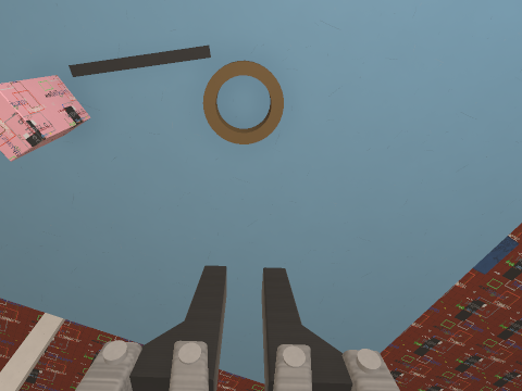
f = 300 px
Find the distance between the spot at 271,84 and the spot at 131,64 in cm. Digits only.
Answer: 18.9
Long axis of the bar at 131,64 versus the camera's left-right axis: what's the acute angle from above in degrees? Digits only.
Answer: 6
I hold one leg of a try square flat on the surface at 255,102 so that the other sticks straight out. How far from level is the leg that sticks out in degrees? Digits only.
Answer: 90
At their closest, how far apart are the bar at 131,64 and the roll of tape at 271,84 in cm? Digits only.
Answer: 1.8
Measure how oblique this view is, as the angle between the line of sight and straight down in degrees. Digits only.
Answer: 26
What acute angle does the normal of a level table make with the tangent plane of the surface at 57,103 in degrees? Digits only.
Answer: 0
